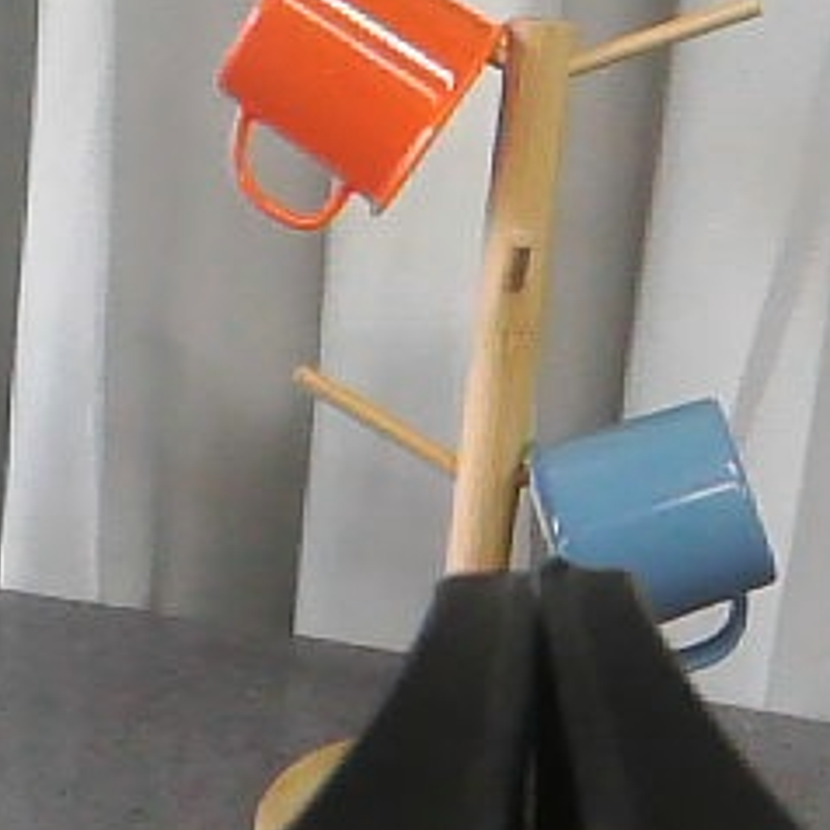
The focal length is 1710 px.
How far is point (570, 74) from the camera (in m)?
0.545
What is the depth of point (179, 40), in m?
0.718
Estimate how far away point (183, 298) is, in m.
0.752
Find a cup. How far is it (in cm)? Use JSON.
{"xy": [357, 57], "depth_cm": 52.6}
